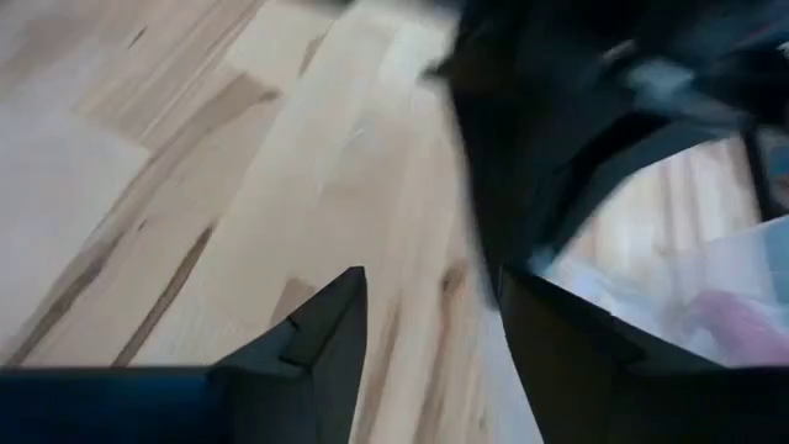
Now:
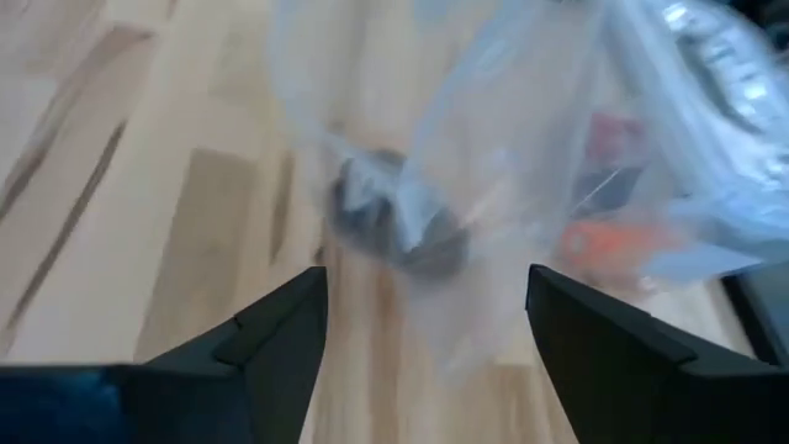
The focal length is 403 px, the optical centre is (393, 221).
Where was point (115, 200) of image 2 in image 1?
[177, 346]
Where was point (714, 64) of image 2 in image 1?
out of view
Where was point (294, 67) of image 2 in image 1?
[426, 169]
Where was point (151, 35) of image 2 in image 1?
[276, 95]
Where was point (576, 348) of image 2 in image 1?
on the gripper
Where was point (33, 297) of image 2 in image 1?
out of view
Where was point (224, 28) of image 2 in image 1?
[360, 101]
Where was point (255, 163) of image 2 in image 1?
hidden
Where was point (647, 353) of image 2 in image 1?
on the gripper
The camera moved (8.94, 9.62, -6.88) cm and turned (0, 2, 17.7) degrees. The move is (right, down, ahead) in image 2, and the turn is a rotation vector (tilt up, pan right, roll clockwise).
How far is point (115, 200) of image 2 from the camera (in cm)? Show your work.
Match in image 1: (177, 346)
Lens distortion: small
Without the rotation = (177, 346) rotated by (0, -2, -17.7) degrees = (208, 411)
Parallax in y = 411 - 200 = 211 px
Pixels from centre = 411 - 221 = 190 px
Depth = (focal length * move down - pixels from centre * move ahead) / parallax = (403 * 9.62 - 190 * (-6.88)) / 211 = (3876.86 - (-1307.2)) / 211 = 5184.06 / 211 = 24.6 cm
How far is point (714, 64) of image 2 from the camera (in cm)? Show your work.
Match in image 1: out of view, so can't triangulate
Depth ~ 30.0 cm
